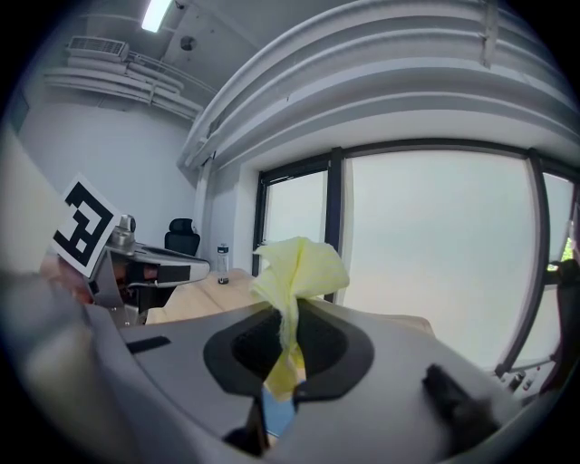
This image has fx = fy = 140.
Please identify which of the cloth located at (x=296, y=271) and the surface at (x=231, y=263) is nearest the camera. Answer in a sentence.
The cloth located at (x=296, y=271) is the nearer one.
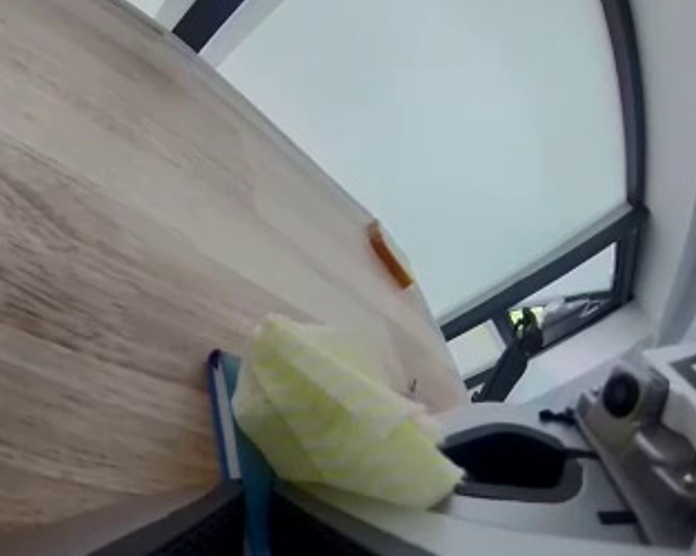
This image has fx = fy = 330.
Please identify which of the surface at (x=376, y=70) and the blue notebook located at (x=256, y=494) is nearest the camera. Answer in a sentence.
The blue notebook located at (x=256, y=494) is the nearer one.
